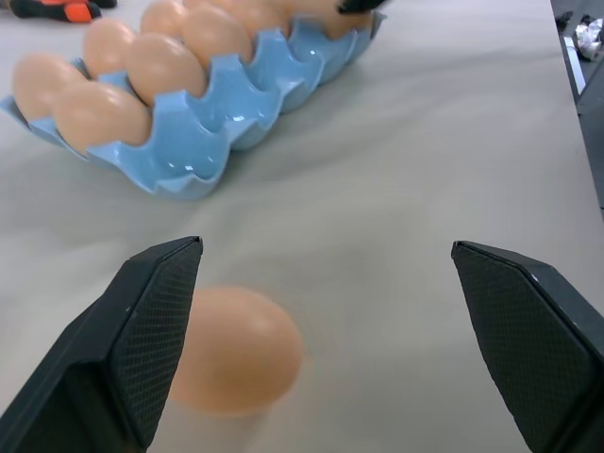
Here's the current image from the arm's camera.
- further back: the point at 120,92 or the point at 271,47: point at 271,47
- the point at 182,327 depth (m): 0.09
- the point at 562,103 behind the point at 254,416 (depth) (m): 0.15
